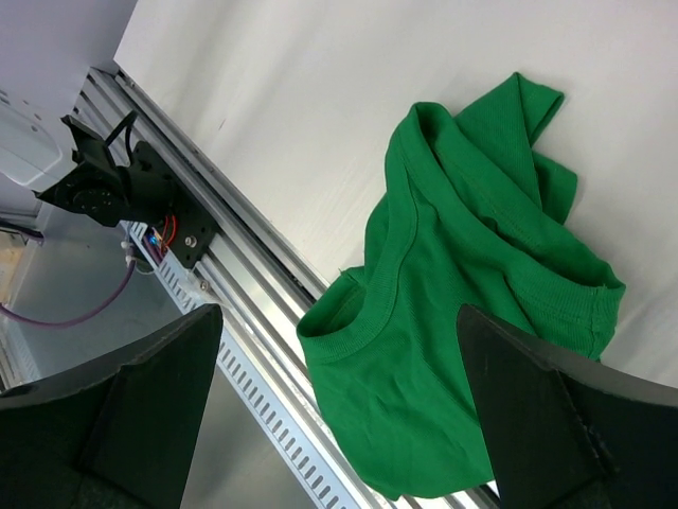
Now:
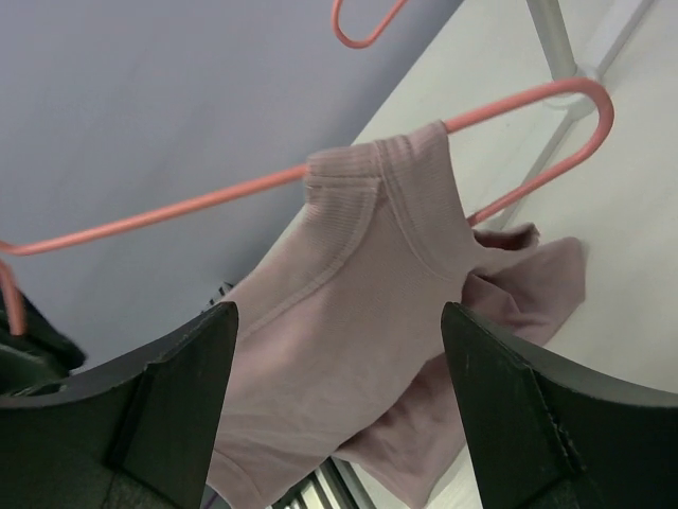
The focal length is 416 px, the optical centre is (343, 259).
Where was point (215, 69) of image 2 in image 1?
out of view
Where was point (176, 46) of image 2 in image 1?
out of view
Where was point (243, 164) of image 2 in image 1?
out of view
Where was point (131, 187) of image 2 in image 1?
out of view
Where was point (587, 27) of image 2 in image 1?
out of view
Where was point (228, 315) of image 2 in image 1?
on the gripper
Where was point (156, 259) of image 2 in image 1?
out of view
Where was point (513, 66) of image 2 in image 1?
out of view
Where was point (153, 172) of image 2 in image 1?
out of view
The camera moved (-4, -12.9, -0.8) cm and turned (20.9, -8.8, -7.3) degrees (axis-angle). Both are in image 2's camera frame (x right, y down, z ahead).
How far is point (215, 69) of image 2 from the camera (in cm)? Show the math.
Same point in image 1: out of view, so can't triangulate
Estimated depth ≈ 59.5 cm
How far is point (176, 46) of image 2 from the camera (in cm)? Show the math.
Same point in image 1: out of view, so can't triangulate
Estimated depth ≈ 55.7 cm
